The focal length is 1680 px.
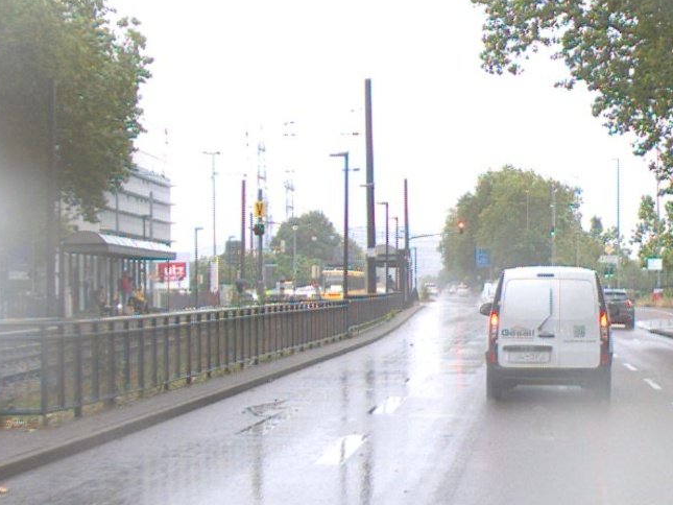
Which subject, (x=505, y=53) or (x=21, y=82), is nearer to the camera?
(x=505, y=53)

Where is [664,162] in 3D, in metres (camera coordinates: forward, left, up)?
(58.14, -11.41, 3.03)

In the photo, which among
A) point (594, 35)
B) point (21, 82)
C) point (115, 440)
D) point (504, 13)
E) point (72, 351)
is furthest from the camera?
point (21, 82)

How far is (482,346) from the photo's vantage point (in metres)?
22.2

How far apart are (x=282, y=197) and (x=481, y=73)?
10774mm

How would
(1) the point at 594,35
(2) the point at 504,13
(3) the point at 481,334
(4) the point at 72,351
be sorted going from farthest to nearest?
(2) the point at 504,13, (1) the point at 594,35, (3) the point at 481,334, (4) the point at 72,351

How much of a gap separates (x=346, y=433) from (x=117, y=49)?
68615mm

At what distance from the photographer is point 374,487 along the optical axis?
11.1 m

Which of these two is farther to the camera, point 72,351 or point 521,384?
point 521,384

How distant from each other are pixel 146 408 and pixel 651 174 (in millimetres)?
42255

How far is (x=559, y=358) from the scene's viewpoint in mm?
22103

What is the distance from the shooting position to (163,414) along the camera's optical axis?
1783 cm

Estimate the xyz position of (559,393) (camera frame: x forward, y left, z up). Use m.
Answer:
(22.38, -2.98, -1.81)

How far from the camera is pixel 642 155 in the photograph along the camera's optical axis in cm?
5840

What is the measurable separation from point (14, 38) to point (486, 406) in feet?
189

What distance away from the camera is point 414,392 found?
22.2 meters

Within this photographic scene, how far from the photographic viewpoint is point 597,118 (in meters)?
48.6

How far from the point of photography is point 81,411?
17.2 m

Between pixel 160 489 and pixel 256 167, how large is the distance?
33.8 m

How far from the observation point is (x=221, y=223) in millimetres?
44635

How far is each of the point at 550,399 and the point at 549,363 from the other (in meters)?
0.54

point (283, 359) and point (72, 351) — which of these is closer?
point (72, 351)

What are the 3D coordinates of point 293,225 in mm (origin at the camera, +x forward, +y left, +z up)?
(44808, 1101, 649)
